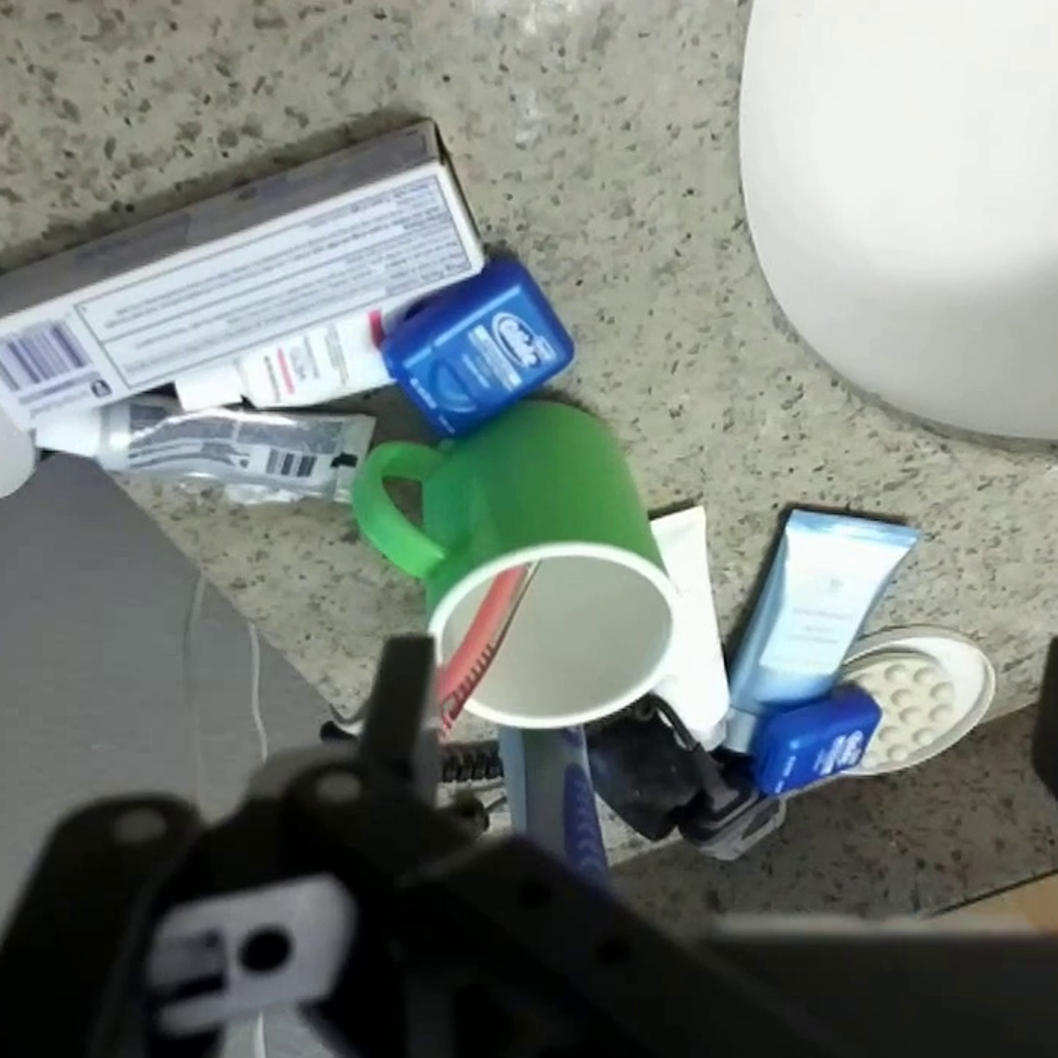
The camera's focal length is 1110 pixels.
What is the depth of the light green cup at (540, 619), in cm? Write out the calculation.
Actual span: about 9.7 cm
Endpoints: (470, 436), (580, 723)
Apparent span = sqrt((580 - 470)^2 + (723 - 436)^2) = 307 px
Distance = focal length * actual span / apparent span = 1110 * 9.7 / 307 = 35.1 cm
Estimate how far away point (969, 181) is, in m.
0.353
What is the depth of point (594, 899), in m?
0.091
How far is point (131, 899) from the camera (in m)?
0.096
